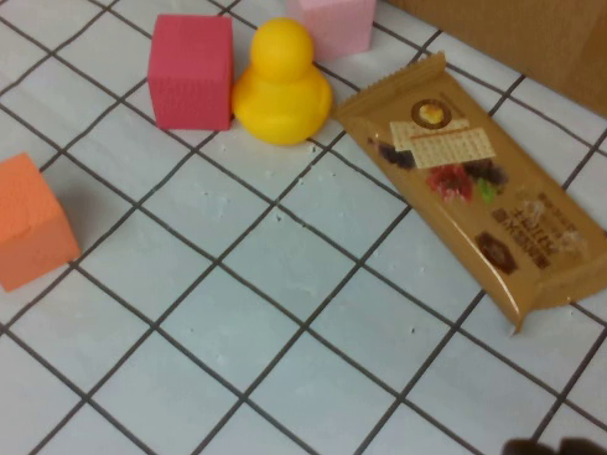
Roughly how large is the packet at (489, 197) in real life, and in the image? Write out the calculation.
True size ≈ 13.3 cm
Edges: (387, 77), (577, 299)
Apparent size = sqrt((577 - 387)^2 + (299 - 77)^2) = 292 px
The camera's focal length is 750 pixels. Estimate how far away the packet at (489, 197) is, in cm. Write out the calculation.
Distance = focal length * true size / apparent size = 750 * 13.3 / 292 = 34.2 cm
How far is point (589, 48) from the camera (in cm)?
34.0
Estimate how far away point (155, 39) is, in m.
0.340
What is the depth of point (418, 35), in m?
0.389
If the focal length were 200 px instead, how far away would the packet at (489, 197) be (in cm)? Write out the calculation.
Distance = focal length * true size / apparent size = 200 * 13.3 / 292 = 9.1 cm
